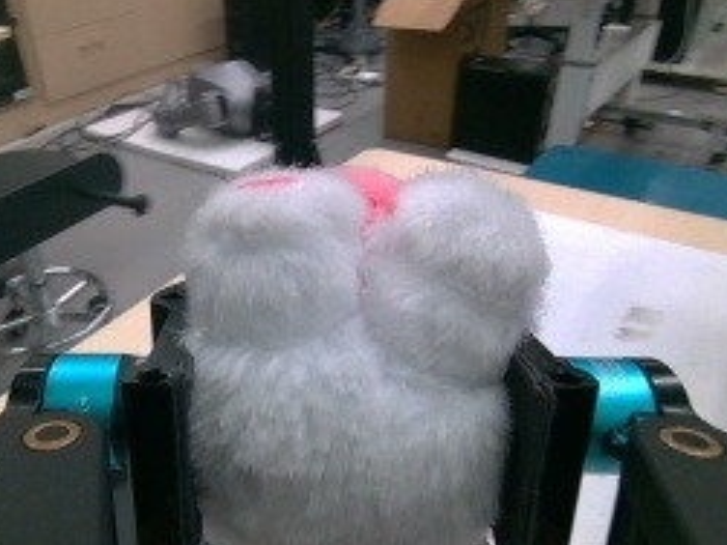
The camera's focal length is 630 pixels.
the spot at [653, 511] depth (from camera) - 7 cm.
camera range gap the spot at [253, 15] over the spot at [476, 166] - 75 cm.
the spot at [70, 418] depth (from camera) - 7 cm.
sensor-to-spot at [473, 129] distance - 237 cm.
the spot at [256, 30] camera distance - 312 cm.
the spot at [592, 207] depth value - 69 cm.
the spot at [592, 207] ↔ the spot at [653, 511] distance - 66 cm.
